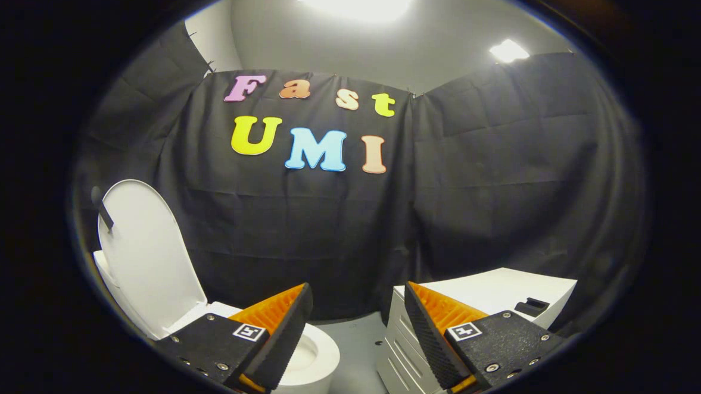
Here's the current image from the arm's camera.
Query: Need the farther of the surface at (x=245, y=287) and the surface at (x=456, y=102) from the camera.
Result: the surface at (x=456, y=102)
Query: Along the viewing direction, how far away is the surface at (x=224, y=168)? Spell it out.
Result: ninety-seven centimetres
Query: i need the depth for the surface at (x=363, y=269)
Spell it out.
Result: one hundred sixteen centimetres
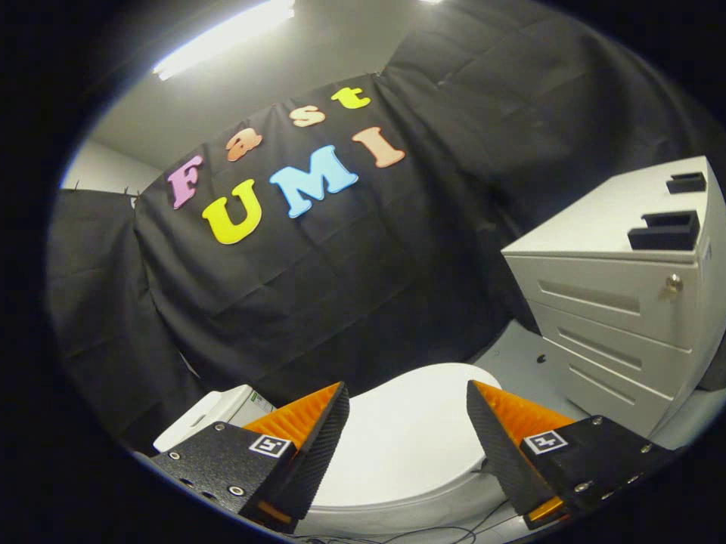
Query: Along the viewing direction, how far away is the surface at (x=439, y=298)? Spell it out.
Result: one hundred nine centimetres
Query: i need the depth for the surface at (x=392, y=255)
Spell it out.
Result: one hundred eight centimetres
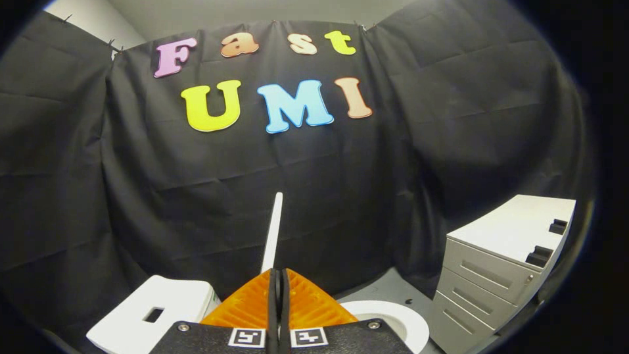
Query: Along the viewing direction, how far away is the surface at (x=311, y=110)? Spell it out.
Result: one hundred ten centimetres
Query: i need the depth for the surface at (x=265, y=88)
Spell it out.
Result: one hundred three centimetres
